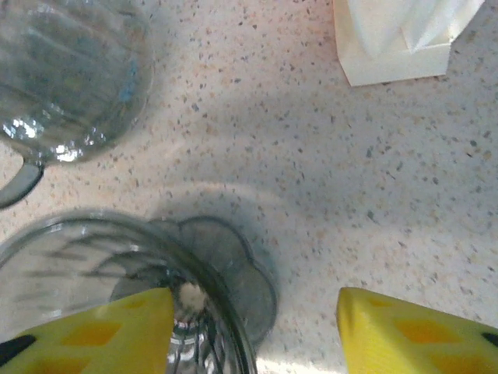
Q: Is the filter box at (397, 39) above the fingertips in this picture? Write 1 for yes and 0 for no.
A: 1
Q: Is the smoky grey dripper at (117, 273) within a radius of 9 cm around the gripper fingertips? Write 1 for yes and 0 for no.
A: 1
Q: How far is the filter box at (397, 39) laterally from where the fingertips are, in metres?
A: right by 0.064
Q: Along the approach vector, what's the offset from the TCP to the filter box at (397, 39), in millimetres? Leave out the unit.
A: 82
